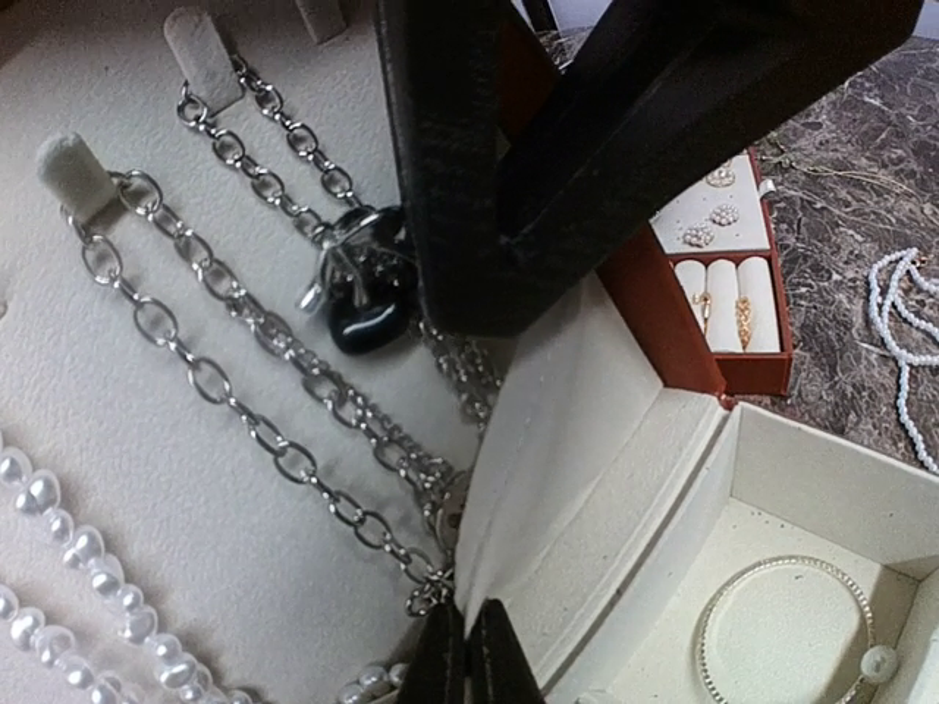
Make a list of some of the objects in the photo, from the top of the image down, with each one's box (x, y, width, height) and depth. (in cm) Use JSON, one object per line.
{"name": "silver chain necklace", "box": [176, 56, 324, 377], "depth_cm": 7.8}
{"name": "silver chain necklace", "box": [66, 172, 387, 445], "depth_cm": 6.4}
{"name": "brown jewelry box", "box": [599, 202, 193, 194], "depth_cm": 11.3}
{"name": "black heart pendant", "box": [327, 287, 87, 68], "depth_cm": 7.9}
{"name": "gold ring", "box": [693, 292, 19, 42], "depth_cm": 19.1}
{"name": "gold ring", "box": [735, 296, 18, 55], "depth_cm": 17.9}
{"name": "white pearl necklace", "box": [0, 433, 406, 271], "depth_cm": 5.4}

